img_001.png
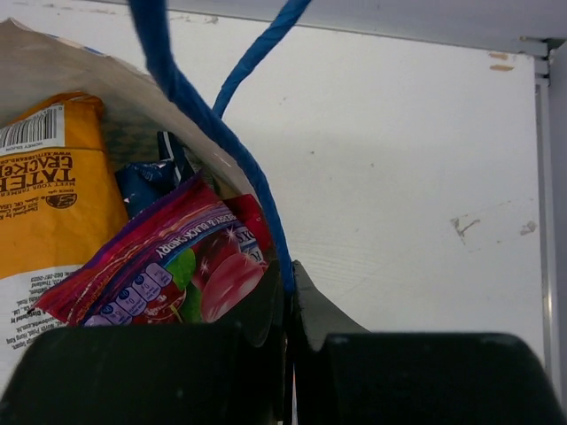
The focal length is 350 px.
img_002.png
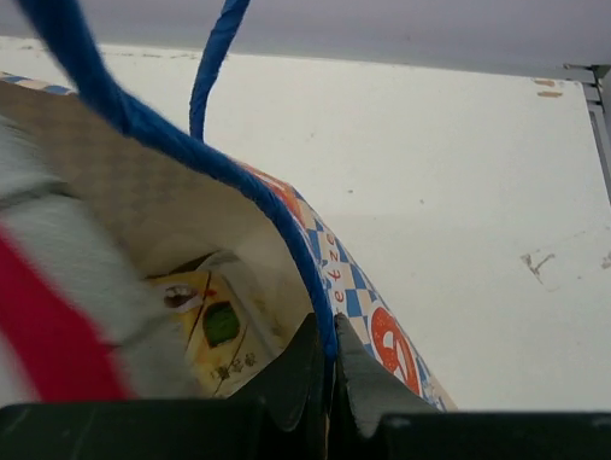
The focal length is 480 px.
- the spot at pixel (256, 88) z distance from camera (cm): 56.8
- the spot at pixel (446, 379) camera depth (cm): 41.2
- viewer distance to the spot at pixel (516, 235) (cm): 48.2
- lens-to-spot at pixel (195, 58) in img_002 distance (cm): 58.9
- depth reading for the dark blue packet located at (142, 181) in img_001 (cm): 20.0
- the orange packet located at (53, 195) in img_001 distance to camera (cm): 18.3
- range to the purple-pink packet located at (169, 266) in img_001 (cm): 16.2
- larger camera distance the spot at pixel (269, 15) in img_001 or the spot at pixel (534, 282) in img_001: spot at pixel (269, 15) in img_001
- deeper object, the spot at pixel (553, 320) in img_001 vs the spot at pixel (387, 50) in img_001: spot at pixel (387, 50) in img_001
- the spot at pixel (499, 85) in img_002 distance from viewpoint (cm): 57.8
